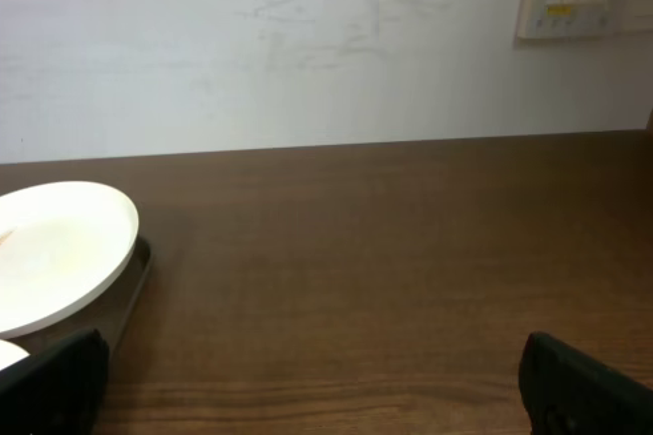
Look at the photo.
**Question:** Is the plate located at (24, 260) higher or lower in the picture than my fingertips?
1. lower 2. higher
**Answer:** 2

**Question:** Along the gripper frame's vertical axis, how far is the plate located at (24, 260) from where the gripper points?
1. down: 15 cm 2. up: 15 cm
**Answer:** 1

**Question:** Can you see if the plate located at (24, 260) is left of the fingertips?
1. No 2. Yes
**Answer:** 2

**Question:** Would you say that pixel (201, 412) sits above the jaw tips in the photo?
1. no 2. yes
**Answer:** 1

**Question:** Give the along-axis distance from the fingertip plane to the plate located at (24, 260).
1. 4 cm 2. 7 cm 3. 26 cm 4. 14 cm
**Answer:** 3

